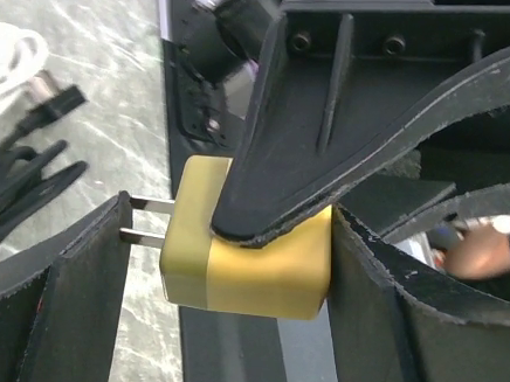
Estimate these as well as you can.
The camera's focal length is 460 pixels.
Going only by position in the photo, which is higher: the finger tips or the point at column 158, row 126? the point at column 158, row 126
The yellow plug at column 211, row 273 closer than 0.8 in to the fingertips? no
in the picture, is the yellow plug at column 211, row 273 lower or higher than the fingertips lower
